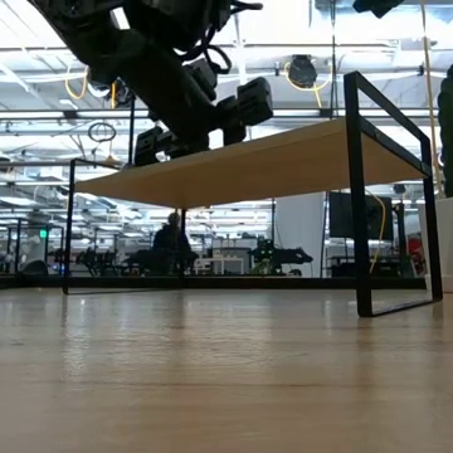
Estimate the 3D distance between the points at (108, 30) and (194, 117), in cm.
11.4
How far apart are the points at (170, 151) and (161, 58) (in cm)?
11.9
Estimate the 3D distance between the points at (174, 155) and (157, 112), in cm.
7.5
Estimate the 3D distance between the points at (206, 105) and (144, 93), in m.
0.07
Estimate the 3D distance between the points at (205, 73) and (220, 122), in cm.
6.5
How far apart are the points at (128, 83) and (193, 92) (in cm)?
6.5
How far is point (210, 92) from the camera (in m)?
0.47
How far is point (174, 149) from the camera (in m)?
0.49
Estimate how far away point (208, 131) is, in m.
0.46
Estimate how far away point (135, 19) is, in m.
0.41
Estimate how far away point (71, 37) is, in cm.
38.3
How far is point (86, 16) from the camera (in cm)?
37.8
